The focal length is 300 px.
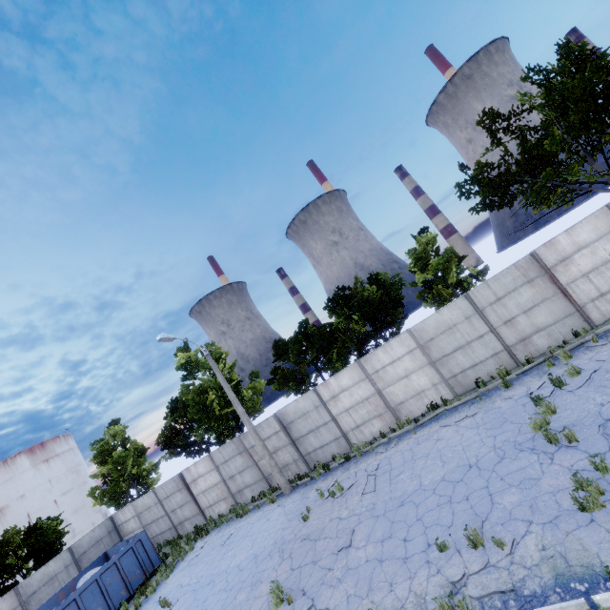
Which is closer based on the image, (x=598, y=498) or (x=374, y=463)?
(x=598, y=498)

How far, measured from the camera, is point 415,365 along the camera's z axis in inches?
566

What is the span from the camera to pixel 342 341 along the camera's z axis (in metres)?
19.3

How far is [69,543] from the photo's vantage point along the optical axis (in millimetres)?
42344

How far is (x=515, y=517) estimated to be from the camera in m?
6.48

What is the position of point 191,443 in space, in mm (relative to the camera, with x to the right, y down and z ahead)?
(-9377, 11417, 25109)

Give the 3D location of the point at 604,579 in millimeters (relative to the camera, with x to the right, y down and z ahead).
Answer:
(4499, 4127, 4578)

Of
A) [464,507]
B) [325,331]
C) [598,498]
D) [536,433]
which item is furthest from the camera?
[325,331]

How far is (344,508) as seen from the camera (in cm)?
1109

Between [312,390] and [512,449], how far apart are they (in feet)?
31.4

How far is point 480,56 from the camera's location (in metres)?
74.8

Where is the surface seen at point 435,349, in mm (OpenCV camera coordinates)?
(5939, 2023, 13922)

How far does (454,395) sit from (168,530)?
2102cm

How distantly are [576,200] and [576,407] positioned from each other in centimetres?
8034

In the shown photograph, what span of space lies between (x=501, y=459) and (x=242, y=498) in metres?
15.6

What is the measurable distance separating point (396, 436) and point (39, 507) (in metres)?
54.7

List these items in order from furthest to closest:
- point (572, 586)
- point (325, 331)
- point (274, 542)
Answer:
point (325, 331)
point (274, 542)
point (572, 586)

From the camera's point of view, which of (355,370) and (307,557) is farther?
(355,370)

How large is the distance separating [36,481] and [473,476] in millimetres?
59172

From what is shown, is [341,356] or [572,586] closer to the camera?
[572,586]

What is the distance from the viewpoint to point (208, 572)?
13234mm

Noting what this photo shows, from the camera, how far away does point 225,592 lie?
1088 centimetres

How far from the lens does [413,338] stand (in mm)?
14281
